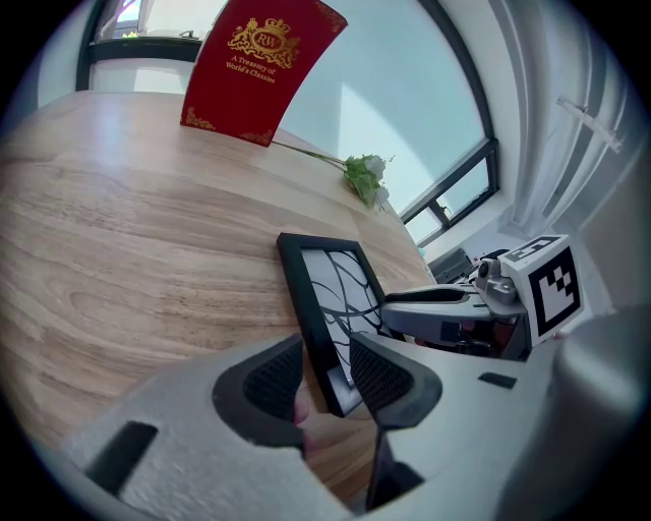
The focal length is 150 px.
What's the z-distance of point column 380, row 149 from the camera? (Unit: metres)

From the lens, point column 380, row 149 is about 0.861m away.

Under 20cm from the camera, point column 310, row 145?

no

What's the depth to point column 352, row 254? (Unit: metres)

In this image, the depth of point column 352, row 254 is roughly 0.185m.

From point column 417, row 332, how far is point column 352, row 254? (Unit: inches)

The straight-line distance between point column 417, row 332 and point column 352, row 254 is 4.3in.

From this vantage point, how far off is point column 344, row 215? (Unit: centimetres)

In camera coordinates, point column 344, row 215 has a depth of 25.8cm.

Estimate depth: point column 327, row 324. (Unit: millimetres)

The distance between the lens and point column 327, row 324 is 115mm.

